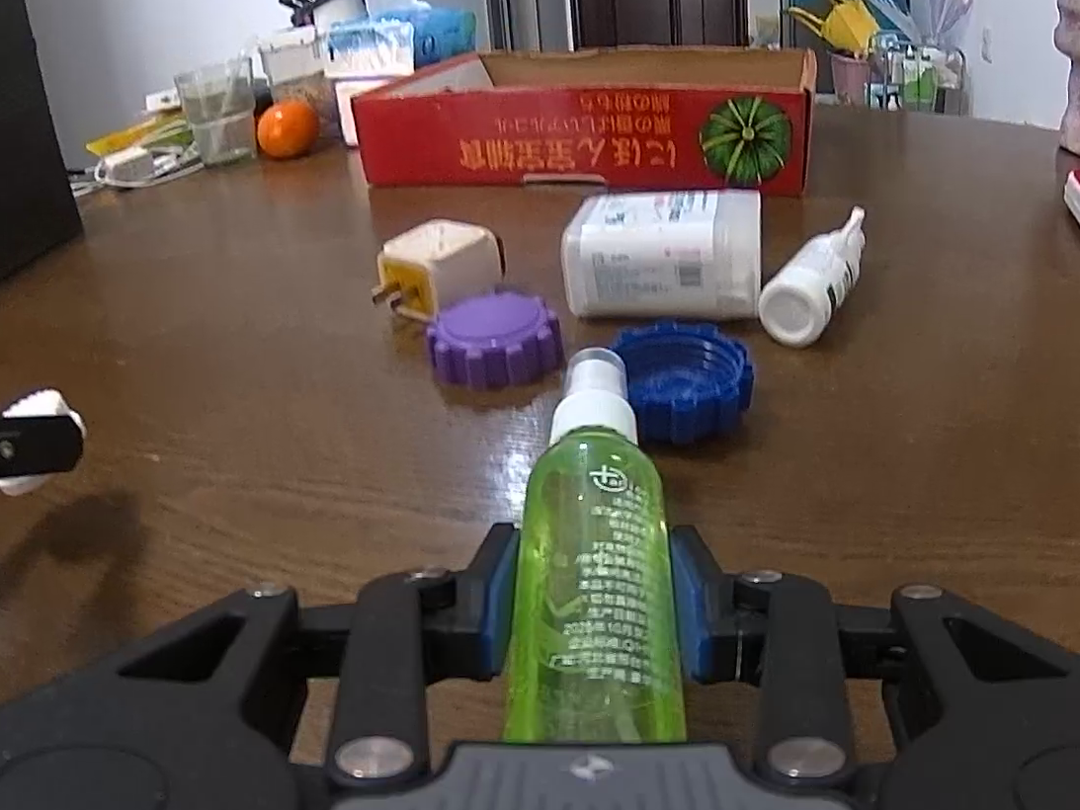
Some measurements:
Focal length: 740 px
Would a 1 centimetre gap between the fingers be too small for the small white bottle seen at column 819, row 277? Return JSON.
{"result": true}
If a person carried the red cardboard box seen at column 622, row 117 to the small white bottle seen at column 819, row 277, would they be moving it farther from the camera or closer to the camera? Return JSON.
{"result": "closer"}
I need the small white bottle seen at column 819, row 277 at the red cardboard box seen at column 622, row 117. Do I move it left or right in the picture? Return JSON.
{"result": "left"}
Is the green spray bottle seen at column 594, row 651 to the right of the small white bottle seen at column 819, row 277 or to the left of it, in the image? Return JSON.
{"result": "left"}
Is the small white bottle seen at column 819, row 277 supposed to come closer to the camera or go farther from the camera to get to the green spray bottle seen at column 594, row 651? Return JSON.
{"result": "closer"}
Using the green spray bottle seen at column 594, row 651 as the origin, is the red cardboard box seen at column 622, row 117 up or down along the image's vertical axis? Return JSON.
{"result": "up"}
